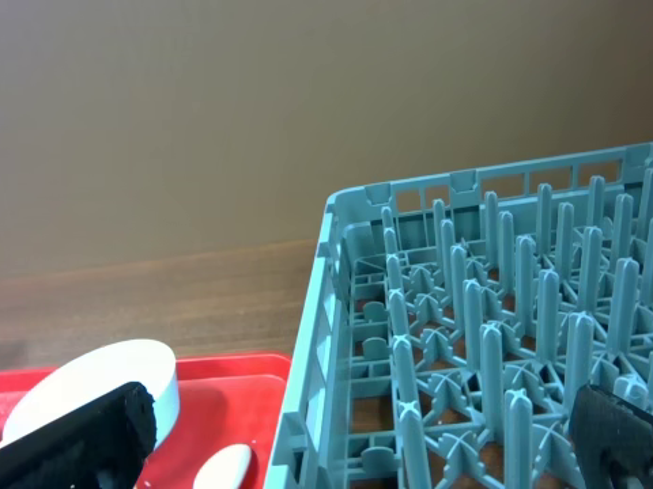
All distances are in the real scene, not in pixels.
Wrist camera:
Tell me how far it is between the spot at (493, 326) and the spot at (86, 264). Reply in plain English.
659 mm
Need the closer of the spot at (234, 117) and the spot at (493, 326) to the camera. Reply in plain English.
It looks like the spot at (493, 326) is nearer.
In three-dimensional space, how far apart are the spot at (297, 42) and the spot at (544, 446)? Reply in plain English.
They're about 490 mm apart.
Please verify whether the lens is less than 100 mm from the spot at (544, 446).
nope
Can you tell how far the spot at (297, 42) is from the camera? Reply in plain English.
534 mm from the camera.
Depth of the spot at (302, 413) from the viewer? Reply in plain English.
The camera is 222 mm from the spot at (302, 413).
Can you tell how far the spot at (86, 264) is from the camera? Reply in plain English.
Roughly 714 mm.
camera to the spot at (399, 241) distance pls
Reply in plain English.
Looks like 503 mm.
